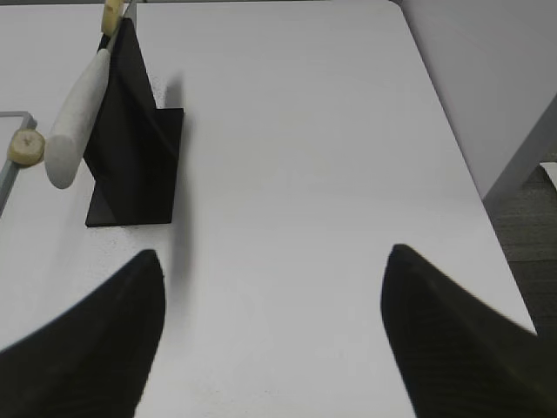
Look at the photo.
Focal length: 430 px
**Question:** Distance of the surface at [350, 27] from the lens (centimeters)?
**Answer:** 59.8 cm

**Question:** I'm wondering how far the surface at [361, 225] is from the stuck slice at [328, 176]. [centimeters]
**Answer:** I don't see the stuck slice anywhere in the frame.

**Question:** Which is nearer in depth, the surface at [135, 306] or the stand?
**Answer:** The surface at [135, 306]

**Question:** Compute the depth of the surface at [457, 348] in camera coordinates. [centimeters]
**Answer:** 7.8 cm

